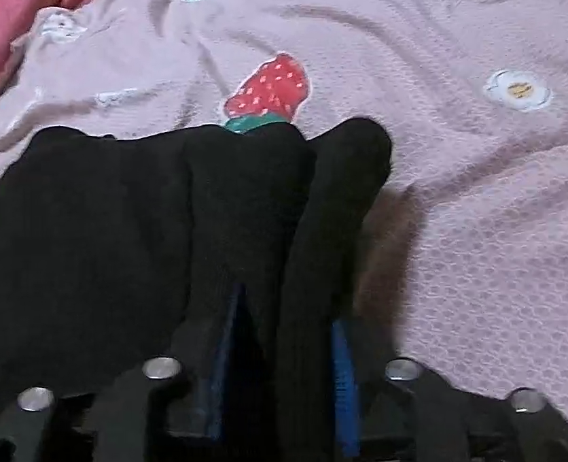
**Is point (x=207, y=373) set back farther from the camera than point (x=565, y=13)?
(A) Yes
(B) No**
B

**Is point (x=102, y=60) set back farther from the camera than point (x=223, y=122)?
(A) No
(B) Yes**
B

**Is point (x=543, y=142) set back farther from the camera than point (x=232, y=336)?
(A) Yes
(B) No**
A

